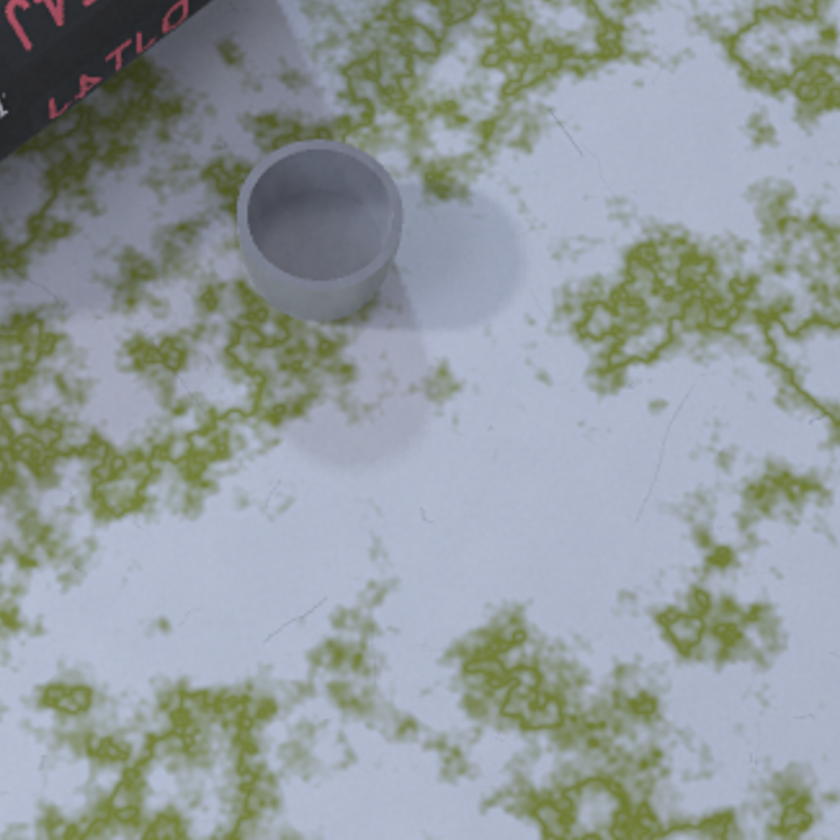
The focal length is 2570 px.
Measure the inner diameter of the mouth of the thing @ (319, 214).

28 millimeters.

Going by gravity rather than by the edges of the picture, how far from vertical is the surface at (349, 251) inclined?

90 degrees.

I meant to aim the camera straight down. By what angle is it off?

21 degrees.

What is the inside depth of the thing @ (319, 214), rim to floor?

16 millimeters.

